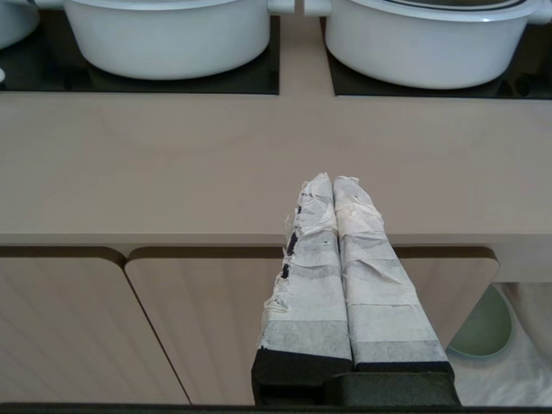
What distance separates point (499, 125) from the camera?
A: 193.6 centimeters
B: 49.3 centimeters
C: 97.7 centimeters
B: 49.3 centimeters
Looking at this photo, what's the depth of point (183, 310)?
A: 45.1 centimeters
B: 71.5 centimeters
A: 45.1 centimeters
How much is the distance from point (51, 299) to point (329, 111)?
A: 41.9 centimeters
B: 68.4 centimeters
A: 41.9 centimeters
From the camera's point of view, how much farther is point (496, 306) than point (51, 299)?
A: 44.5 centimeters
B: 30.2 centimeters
B: 30.2 centimeters
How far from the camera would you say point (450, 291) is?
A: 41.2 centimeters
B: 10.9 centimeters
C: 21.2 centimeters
A: 41.2 centimeters
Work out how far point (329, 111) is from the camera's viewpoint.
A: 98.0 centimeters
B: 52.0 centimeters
B: 52.0 centimeters
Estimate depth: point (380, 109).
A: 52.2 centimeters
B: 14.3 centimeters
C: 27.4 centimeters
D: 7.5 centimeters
A: 52.2 centimeters
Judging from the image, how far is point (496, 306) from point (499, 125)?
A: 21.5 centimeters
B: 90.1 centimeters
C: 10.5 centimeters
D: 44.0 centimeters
D: 44.0 centimeters
